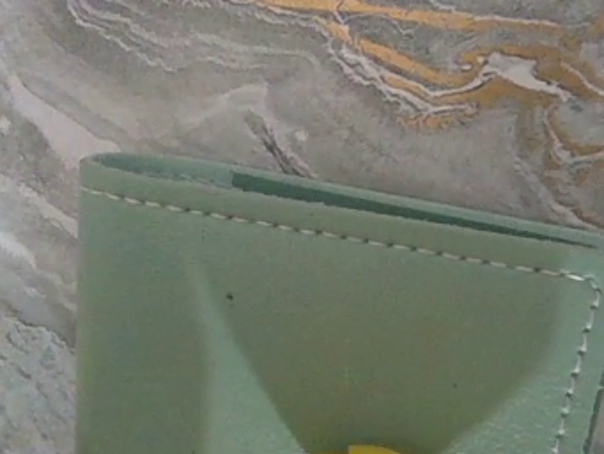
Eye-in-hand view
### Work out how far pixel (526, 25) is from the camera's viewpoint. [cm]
Depth: 9.0cm.

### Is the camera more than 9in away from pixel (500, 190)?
no

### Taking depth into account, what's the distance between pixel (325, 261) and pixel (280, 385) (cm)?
Somewhere around 1.8cm.

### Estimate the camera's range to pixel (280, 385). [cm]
9.1cm or so.

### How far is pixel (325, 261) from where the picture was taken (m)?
About 0.086m.

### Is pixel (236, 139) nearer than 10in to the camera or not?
yes

